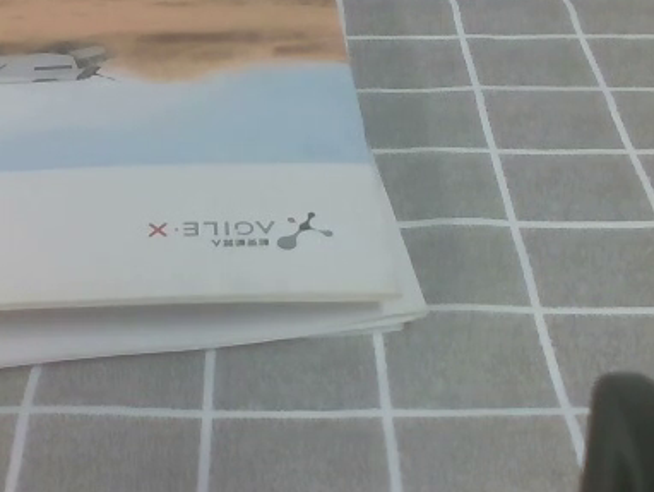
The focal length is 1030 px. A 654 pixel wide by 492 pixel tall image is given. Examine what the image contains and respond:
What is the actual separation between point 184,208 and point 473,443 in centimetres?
10.6

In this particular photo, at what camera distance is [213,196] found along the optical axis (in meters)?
0.31

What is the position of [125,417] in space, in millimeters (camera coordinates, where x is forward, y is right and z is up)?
(270, -53, -45)

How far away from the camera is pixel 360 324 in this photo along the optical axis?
294 mm

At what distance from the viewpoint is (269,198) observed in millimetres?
308

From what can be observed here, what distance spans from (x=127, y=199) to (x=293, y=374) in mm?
73

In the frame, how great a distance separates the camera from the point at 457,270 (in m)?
0.32

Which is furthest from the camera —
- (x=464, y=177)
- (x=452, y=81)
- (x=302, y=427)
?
(x=452, y=81)

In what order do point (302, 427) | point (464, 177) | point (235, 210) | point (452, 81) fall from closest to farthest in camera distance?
1. point (302, 427)
2. point (235, 210)
3. point (464, 177)
4. point (452, 81)

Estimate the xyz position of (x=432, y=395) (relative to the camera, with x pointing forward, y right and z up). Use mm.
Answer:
(279, 28, -40)

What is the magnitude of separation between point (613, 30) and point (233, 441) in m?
0.25

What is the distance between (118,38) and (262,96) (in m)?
0.06

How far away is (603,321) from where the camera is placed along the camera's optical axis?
0.30 m

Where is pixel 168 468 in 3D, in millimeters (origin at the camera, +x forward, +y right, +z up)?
(258, -40, -56)

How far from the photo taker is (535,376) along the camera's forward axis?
286 mm

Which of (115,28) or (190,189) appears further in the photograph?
(115,28)

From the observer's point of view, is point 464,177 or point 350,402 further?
point 464,177

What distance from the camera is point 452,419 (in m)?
0.27

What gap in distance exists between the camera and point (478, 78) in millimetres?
398

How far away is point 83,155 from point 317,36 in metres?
0.10

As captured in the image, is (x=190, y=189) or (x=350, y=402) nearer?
(x=350, y=402)

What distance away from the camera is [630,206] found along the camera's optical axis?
1.122 feet

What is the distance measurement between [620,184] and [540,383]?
0.317 feet
